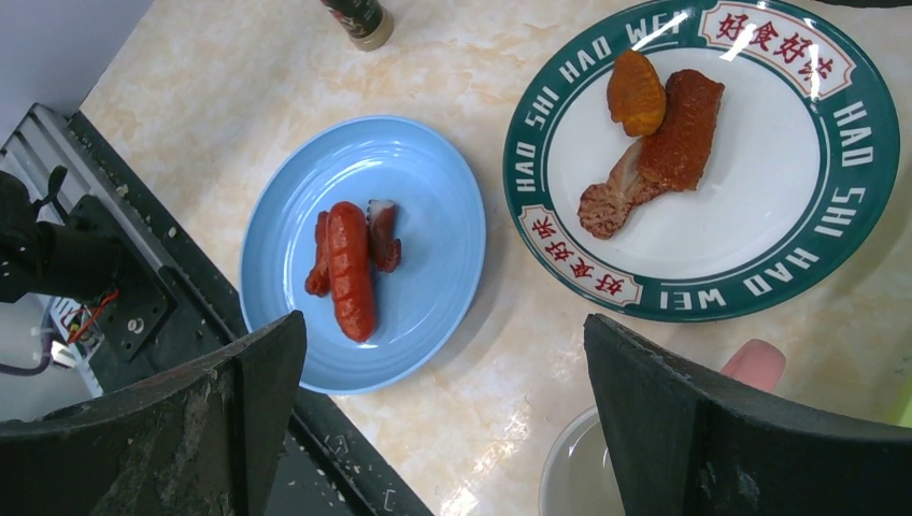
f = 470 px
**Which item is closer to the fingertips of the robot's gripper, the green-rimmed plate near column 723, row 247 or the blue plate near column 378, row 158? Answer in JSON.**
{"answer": "green-rimmed plate"}

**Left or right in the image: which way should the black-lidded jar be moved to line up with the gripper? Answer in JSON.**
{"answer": "right"}

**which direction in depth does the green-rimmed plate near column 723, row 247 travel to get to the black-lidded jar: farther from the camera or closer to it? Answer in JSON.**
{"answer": "farther"}

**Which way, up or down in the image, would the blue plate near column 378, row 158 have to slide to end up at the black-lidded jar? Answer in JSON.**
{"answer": "up"}

